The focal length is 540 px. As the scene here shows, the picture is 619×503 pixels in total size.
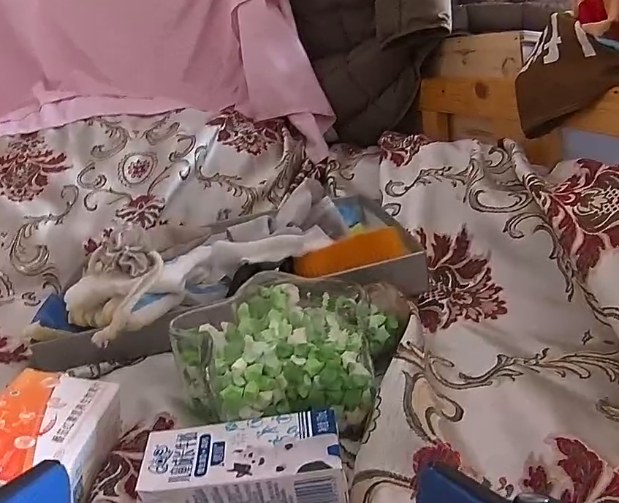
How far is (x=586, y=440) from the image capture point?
260mm

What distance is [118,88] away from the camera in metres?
1.10

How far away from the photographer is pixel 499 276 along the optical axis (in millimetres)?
464

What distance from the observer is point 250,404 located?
0.32 metres

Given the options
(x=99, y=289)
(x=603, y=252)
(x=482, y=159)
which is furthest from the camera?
(x=482, y=159)

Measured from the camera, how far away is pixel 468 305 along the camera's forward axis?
17.82 inches

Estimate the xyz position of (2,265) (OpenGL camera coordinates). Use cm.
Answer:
(-39.7, -0.7, -62.8)

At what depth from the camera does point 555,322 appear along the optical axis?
393 millimetres

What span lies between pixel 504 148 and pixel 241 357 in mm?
461

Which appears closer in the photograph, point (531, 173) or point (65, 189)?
point (531, 173)

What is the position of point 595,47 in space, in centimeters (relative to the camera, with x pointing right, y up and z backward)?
(32.0, 23.6, -51.4)

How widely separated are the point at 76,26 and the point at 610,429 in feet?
3.99

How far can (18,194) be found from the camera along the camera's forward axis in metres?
0.76

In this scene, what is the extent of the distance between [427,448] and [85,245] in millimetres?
541

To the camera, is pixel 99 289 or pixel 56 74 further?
pixel 56 74

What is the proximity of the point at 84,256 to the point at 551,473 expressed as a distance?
1.961 ft

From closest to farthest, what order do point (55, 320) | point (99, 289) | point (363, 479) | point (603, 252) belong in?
point (363, 479), point (603, 252), point (99, 289), point (55, 320)

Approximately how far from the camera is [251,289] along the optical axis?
1.329 ft

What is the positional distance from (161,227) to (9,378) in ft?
1.11

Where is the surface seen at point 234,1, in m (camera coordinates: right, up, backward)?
(-0.126, 0.476, -0.941)

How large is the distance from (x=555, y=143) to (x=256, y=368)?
1.592 feet

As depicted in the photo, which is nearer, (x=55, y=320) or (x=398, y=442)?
(x=398, y=442)

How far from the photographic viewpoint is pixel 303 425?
0.966 feet
